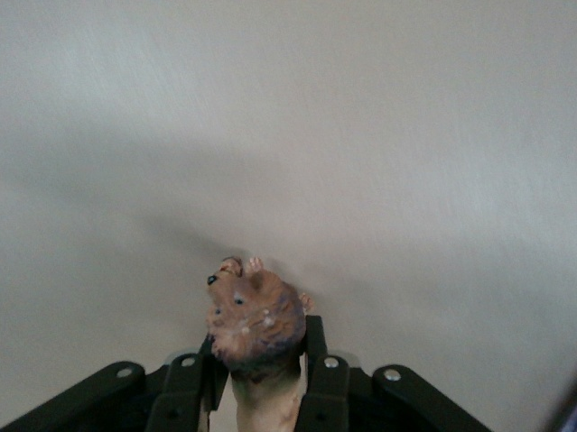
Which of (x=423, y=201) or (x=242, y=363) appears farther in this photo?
(x=423, y=201)

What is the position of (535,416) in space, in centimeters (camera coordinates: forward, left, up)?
(18.8, -13.5, -11.0)

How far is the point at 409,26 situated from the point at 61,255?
225mm

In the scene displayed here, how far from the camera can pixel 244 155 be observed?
0.610 feet

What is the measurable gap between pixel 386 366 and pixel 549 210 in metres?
0.13

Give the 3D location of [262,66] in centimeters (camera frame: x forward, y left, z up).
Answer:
(18.0, 1.3, 7.7)

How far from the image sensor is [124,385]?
104 millimetres

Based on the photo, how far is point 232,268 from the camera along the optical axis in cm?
13.0

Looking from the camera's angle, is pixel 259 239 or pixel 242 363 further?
pixel 259 239

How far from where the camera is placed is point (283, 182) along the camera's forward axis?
0.609 feet

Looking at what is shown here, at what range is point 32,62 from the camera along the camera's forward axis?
190 millimetres

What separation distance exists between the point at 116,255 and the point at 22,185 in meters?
0.07

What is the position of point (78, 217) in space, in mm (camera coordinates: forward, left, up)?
(197, 119, -1)

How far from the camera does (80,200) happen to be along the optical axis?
0.20 metres

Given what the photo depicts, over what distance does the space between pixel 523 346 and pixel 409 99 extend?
14.5 cm

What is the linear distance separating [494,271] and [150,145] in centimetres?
19.5

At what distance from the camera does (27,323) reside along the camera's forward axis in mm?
206

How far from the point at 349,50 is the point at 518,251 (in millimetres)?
135

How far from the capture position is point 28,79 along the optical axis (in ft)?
0.63

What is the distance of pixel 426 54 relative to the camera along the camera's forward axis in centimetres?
17.3

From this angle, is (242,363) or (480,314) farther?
(480,314)
